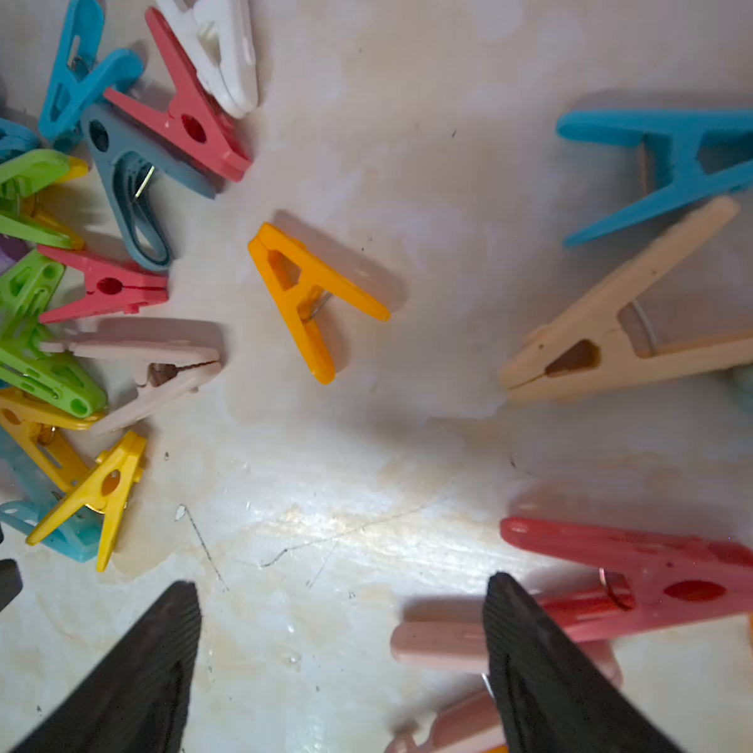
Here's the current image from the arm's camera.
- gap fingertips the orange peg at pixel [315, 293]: 3 in
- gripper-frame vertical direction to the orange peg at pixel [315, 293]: up
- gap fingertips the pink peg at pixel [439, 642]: 2 in
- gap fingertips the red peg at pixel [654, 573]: 3 in
